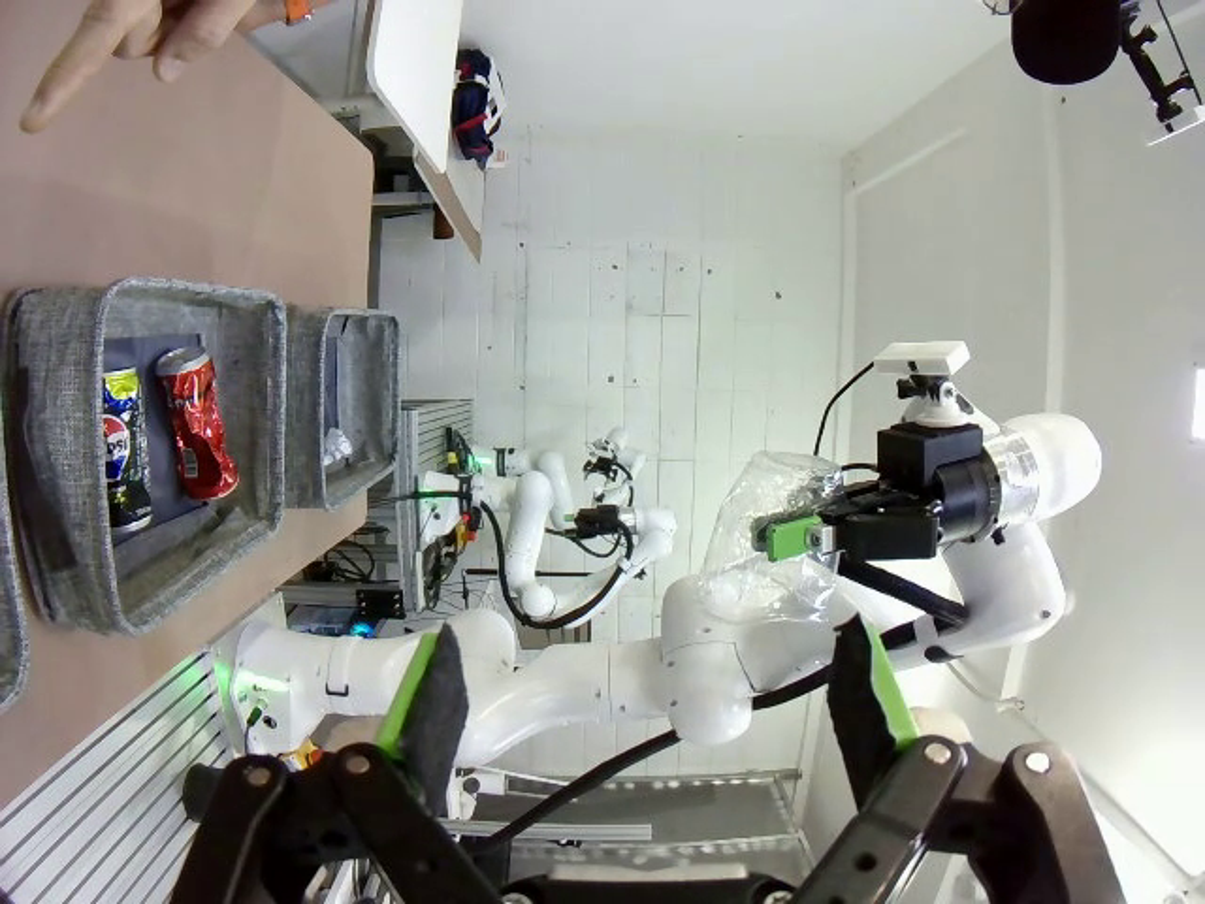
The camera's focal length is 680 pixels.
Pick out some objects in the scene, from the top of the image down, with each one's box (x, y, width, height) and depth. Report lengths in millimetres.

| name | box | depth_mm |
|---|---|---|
| dark blue bag | [452, 49, 54, 119] | 2164 |
| gray fabric basket | [8, 279, 278, 354] | 328 |
| gray fabric basket | [286, 307, 113, 203] | 923 |
| crushed red can | [156, 347, 83, 154] | 510 |
| crushed pepsi can | [102, 369, 51, 168] | 375 |

